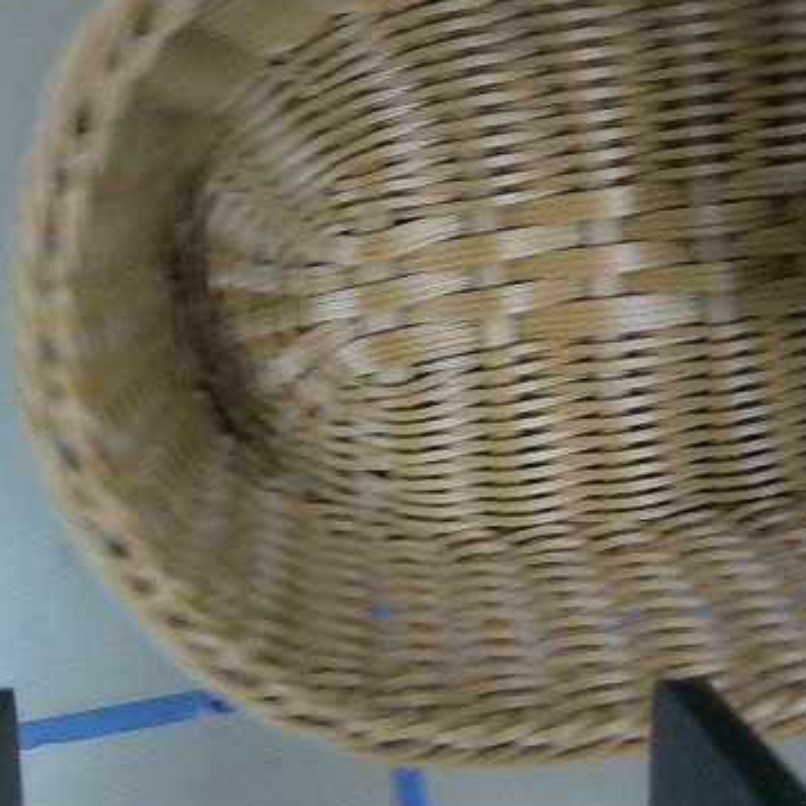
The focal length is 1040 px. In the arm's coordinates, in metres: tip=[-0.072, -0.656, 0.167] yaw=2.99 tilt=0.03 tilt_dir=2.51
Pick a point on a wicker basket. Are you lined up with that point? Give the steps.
Wicker basket: at (462, 406)
Going straight down, the gripper lands at: (277, 462)
Offset right in the image ≈ 0.055 m
Offset up in the image ≈ 0.017 m
Image right, in the arm's axes = (cos(yaw), sin(yaw)) = (cos(2.99), sin(2.99)) = (-0.989, 0.151)
Image up, in the arm's axes = (-sin(yaw), cos(yaw)) = (-0.151, -0.989)
Move = offset right * image right + offset up * image up = 0.055 * (-0.989, 0.151) + 0.017 * (-0.151, -0.989) = (-0.057, -0.009) m
Target = tip + move = (-0.072, -0.656) + (-0.057, -0.009) = (-0.129, -0.665) m
Length of the move = sqrt((-0.057)^2 + (-0.009)^2) = 0.058 m
Lined up (within 0.02 m)? 0.058 >= 0.02, so no
